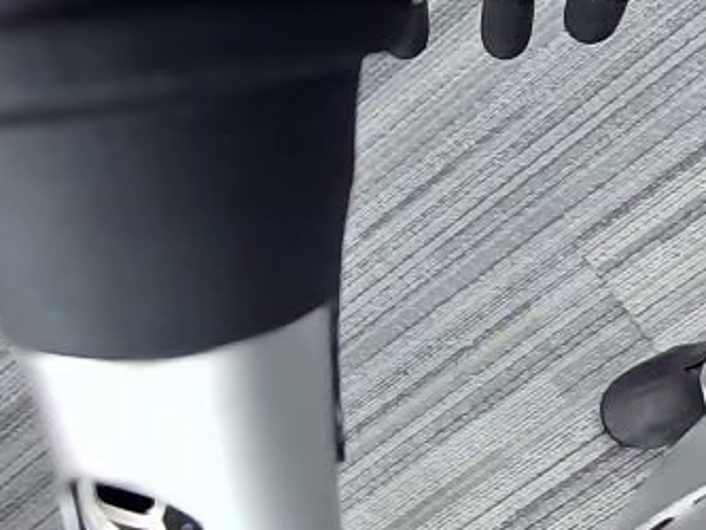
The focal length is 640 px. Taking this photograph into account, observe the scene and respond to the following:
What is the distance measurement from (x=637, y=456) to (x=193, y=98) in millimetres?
578

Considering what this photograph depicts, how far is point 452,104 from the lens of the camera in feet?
1.957

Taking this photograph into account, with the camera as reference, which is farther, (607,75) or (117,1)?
(607,75)

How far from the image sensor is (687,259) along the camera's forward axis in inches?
20.60

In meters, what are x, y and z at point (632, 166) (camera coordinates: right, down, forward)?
(0.247, -0.087, 0.537)

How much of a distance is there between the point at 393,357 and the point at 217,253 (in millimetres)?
578

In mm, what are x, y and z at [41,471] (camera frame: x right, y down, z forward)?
(-334, 220, 748)

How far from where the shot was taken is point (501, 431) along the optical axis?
22.71 inches

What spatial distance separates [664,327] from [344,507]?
1.110 feet

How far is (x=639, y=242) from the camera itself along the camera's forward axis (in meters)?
0.536

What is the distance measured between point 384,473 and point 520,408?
144 millimetres

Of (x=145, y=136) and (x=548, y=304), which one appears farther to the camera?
(x=548, y=304)

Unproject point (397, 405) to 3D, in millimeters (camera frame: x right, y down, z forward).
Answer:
(43, 131, 614)

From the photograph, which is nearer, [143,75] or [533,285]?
[143,75]

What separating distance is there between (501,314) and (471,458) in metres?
0.131

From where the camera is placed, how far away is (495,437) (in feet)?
1.898

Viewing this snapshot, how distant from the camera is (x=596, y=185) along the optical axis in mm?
547

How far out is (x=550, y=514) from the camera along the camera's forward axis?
560 millimetres

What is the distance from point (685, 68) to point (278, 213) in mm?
586

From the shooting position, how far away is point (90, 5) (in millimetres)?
39

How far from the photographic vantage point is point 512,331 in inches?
22.58
